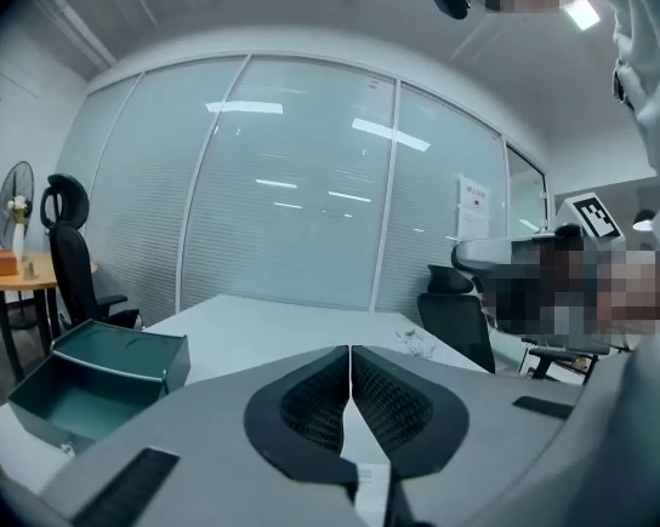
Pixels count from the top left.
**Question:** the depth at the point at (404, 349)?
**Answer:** Somewhere near 0.449 metres.

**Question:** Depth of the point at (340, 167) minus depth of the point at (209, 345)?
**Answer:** Close to 0.550 metres.

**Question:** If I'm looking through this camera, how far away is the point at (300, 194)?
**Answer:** The depth is 0.998 metres.

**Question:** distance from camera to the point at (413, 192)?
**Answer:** 1.062 metres or so.

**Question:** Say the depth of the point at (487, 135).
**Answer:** 1.097 metres.

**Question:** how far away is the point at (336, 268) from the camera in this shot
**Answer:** It's 1.039 metres away.

